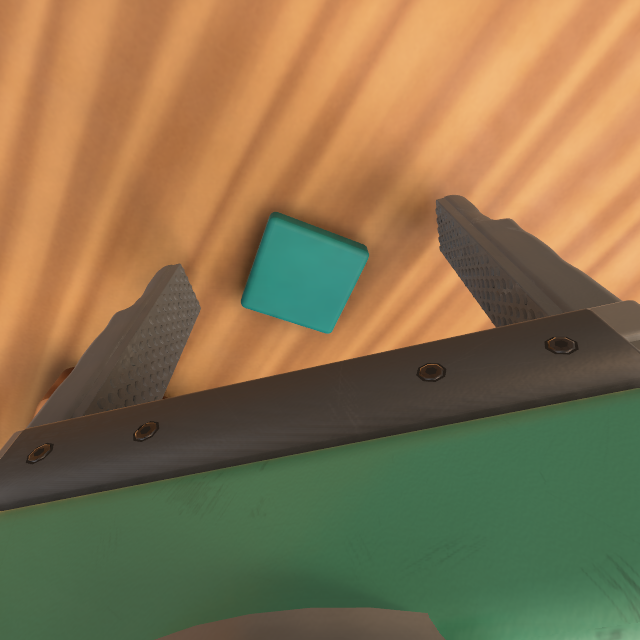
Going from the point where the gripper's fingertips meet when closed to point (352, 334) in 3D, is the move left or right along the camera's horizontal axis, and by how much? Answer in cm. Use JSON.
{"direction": "right", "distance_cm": 2.1}

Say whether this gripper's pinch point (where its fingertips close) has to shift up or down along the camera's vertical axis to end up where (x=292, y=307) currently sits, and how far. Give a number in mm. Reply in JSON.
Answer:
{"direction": "down", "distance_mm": 22}

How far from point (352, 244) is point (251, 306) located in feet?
0.183

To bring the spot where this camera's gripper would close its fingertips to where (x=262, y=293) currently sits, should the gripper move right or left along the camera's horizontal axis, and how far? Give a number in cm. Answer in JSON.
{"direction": "left", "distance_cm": 2.3}

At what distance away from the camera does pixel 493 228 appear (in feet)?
0.437

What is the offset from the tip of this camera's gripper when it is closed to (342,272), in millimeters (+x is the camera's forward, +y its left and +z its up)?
(8, -14, -6)

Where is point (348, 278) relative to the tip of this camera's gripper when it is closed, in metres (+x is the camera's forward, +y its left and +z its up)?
(0.010, -0.017, -0.008)

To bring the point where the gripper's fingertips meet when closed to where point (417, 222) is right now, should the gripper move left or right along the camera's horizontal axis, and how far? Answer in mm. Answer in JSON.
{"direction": "right", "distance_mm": 49}

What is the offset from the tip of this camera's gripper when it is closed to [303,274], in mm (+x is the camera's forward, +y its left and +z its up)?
(8, 4, -7)

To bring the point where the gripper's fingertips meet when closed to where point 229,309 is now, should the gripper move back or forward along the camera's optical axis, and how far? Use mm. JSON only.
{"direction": "forward", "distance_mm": 30}

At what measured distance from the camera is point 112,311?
8.33 inches

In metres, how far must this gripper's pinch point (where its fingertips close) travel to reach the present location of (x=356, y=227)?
0.027

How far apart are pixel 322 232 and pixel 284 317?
0.149 ft

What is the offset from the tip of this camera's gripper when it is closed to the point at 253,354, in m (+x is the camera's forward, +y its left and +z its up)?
(0.045, 0.032, -0.046)

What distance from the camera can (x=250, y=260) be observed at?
7.87 inches

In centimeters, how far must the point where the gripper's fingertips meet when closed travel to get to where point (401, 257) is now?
4.7

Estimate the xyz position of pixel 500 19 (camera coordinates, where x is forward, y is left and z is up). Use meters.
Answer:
(0.154, -0.066, 0.110)

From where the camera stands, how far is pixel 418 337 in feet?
0.746

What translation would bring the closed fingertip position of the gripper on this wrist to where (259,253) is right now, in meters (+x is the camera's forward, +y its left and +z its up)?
(0.003, 0.023, 0.002)

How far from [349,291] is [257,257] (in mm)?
45
